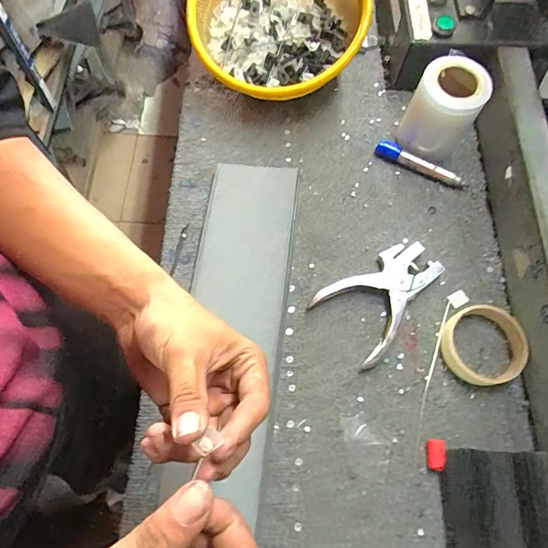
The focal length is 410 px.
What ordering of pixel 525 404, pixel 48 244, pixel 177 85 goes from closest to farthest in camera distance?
pixel 48 244 → pixel 525 404 → pixel 177 85

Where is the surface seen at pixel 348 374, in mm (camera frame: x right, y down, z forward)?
(82, 110, 454)

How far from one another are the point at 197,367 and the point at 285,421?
20.8 centimetres

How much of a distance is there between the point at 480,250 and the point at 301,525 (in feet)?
1.22

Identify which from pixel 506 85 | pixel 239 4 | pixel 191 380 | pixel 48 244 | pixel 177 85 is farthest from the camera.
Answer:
pixel 177 85

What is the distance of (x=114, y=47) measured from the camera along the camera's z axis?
1756mm

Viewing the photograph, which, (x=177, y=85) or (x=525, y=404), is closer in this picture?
(x=525, y=404)

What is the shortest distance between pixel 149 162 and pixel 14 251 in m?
1.42

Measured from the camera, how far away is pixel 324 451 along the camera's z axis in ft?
1.39

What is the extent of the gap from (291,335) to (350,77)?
377mm

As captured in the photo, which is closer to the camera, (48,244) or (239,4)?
(48,244)

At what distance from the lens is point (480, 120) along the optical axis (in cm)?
56.2

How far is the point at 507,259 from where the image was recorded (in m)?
0.49

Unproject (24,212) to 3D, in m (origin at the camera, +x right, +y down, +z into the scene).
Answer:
(-0.188, -0.047, 0.312)

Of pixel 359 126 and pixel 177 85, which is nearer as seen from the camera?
pixel 359 126

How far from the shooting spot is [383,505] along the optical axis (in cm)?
40.9

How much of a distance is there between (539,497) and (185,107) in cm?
61.0

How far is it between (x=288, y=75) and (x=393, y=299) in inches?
12.92

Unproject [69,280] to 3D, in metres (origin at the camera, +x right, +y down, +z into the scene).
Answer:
(-0.154, 0.005, 0.312)

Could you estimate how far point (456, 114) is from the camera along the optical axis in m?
0.48

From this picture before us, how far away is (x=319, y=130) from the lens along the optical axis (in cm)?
56.4

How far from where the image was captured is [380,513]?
1.335 feet

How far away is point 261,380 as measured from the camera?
0.28 metres
